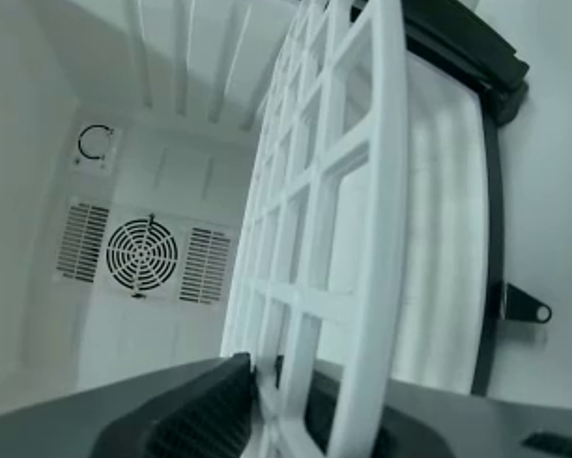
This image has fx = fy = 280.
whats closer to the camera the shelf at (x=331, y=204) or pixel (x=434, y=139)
I'd say the shelf at (x=331, y=204).
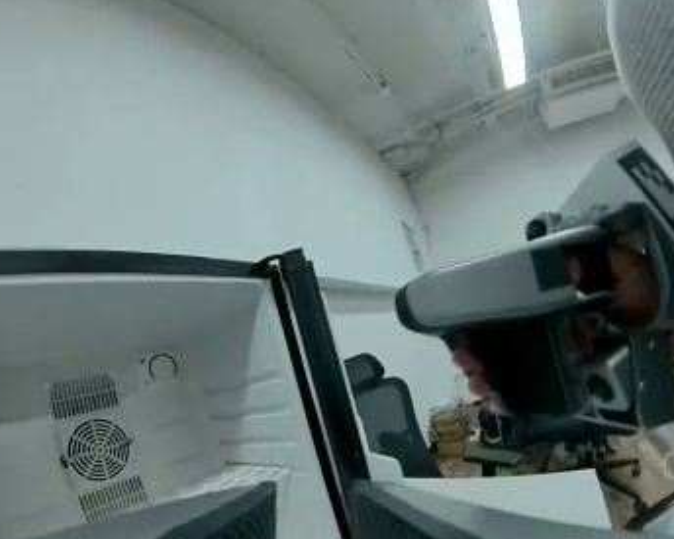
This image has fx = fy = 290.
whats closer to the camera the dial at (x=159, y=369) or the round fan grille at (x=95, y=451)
I'd say the round fan grille.
